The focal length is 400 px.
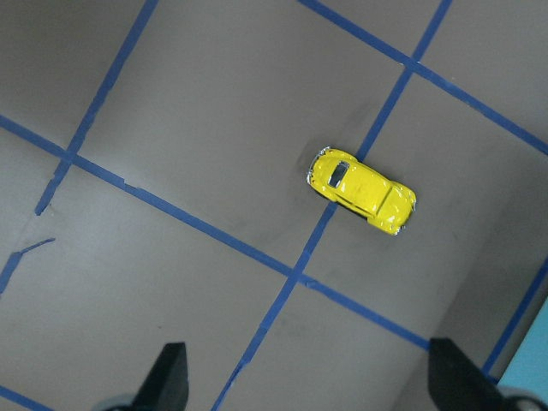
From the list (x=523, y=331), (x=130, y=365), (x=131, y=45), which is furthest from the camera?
(x=523, y=331)

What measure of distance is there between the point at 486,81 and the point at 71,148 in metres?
0.413

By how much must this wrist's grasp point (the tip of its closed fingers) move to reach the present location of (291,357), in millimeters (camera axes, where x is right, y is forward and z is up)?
(5, 253, -100)

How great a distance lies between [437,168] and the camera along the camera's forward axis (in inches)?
16.02

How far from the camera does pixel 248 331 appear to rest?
1.332 feet

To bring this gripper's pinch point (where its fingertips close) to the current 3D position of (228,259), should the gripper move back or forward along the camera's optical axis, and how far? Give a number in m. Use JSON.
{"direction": "forward", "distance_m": 0.237}

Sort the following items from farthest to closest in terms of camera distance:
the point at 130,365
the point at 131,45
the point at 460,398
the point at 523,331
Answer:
the point at 523,331, the point at 130,365, the point at 131,45, the point at 460,398

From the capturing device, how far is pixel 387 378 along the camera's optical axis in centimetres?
42.4

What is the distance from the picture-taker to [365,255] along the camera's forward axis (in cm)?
41.0

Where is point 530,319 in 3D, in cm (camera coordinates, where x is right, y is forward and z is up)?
(27.7, 43.2, -12.4)

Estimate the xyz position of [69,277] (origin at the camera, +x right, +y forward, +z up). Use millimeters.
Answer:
(-200, 386, -70)

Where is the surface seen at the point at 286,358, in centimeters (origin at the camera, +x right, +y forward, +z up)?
(1.1, 41.2, -15.8)

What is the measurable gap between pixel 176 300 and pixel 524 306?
0.369 m

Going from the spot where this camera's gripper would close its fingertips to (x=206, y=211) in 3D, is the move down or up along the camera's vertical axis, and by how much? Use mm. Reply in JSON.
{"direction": "up", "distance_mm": 52}

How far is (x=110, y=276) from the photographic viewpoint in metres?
0.389

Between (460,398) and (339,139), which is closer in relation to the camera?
(460,398)

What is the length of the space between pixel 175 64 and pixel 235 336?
273 millimetres

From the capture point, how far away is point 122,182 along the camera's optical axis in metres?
0.381

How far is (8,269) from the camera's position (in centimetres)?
38.1

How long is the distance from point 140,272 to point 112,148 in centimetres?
12.3

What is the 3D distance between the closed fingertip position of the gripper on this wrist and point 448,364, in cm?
5.5

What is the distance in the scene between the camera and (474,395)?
0.363 feet

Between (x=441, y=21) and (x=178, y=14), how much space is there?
25.5 cm

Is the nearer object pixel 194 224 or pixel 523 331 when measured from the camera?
pixel 194 224

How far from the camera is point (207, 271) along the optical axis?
0.396 meters

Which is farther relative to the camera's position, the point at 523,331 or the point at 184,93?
the point at 523,331

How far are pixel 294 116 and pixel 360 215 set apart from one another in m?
0.117
